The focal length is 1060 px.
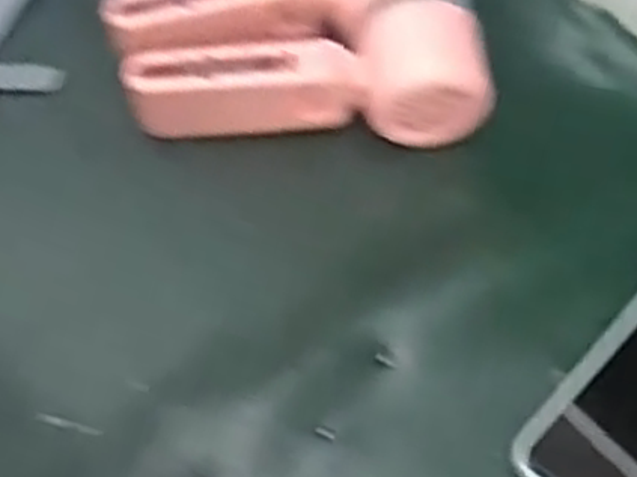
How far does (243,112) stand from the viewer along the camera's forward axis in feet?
1.69

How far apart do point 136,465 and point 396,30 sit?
238 mm

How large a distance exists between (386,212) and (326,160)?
41 millimetres

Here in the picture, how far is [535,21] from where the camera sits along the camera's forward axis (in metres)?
0.56

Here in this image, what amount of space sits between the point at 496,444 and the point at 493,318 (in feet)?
0.22

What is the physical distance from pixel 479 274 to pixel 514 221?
0.03 meters

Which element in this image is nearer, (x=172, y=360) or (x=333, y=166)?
(x=172, y=360)

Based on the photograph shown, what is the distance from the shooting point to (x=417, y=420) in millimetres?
469

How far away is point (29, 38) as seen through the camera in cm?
56.7

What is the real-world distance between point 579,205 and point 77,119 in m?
0.25

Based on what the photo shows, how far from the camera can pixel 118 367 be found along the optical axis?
48.0cm

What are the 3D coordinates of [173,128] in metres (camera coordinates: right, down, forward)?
(-0.069, -0.051, 0.519)

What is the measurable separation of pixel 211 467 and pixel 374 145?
18.5cm

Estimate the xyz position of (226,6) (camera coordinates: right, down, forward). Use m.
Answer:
(-0.044, -0.109, 0.526)

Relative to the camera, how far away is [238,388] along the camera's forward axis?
47.4 centimetres

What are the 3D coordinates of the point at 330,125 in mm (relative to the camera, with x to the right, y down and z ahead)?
(6, -53, 525)

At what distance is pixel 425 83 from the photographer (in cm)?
51.2

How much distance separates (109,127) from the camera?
1.773ft

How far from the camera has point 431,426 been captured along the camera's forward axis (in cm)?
46.6
